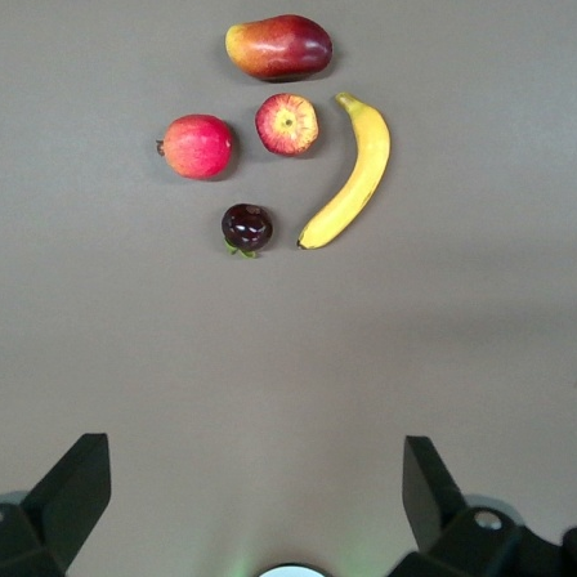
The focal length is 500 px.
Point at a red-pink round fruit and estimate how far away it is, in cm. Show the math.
Pixel: (196, 144)
Endpoints: (195, 115), (195, 178)
Span in the image = 178 - 115 = 63 px
Real span ~ 7.0 cm
Distance = focal length * real span / span in the image = 500 * 7.0 / 63 = 55.6 cm
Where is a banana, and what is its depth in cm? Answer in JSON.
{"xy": [344, 206], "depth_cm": 59.2}
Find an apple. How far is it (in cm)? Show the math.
Pixel: (285, 119)
Endpoints: (255, 124), (317, 124)
Span in the image = 317 - 255 = 62 px
Real span ~ 6.9 cm
Distance = focal length * real span / span in the image = 500 * 6.9 / 62 = 55.6 cm
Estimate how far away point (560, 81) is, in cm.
58.6
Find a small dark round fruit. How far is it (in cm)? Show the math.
Pixel: (247, 223)
Endpoints: (222, 229), (272, 229)
Span in the image = 272 - 222 = 50 px
Real span ~ 6.0 cm
Distance = focal length * real span / span in the image = 500 * 6.0 / 50 = 60.0 cm
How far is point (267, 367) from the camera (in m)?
0.67
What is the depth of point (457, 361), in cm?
64.8
